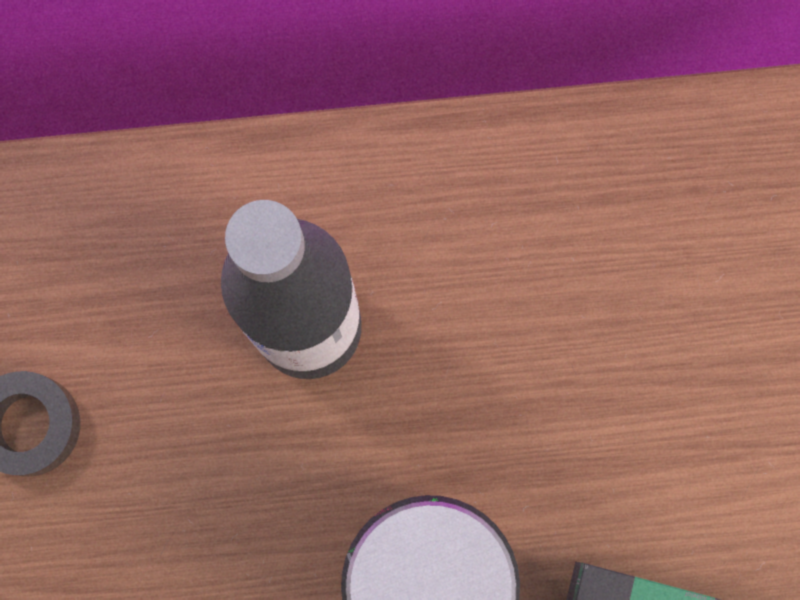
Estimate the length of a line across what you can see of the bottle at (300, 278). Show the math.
True size ≈ 5.9 cm
Opposite edges: (241, 329), (339, 246)
Size in pixels = √((339 - 241)² + (329 - 246)²) = 128 px
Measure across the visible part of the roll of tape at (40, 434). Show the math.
True size ≈ 5.4 cm
Opposite edges: (40, 374), (40, 474)
Size in pixels = 474 - 374 = 100 px
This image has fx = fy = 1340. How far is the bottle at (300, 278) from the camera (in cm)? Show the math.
Distance = focal length · true size / size in pixels = 1340 · 5.9 / 128 = 61.8 cm
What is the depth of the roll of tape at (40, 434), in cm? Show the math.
Distance = focal length · true size / size in pixels = 1340 · 5.4 / 100 = 72.4 cm
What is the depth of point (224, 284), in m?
0.611
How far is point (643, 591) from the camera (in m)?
0.688
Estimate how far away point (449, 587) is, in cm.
60.3
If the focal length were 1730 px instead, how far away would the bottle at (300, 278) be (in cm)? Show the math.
Distance = focal length · true size / size in pixels = 1730 · 5.9 / 128 = 79.7 cm
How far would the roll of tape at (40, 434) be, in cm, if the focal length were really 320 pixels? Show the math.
Distance = focal length · true size / size in pixels = 320 · 5.4 / 100 = 17.3 cm
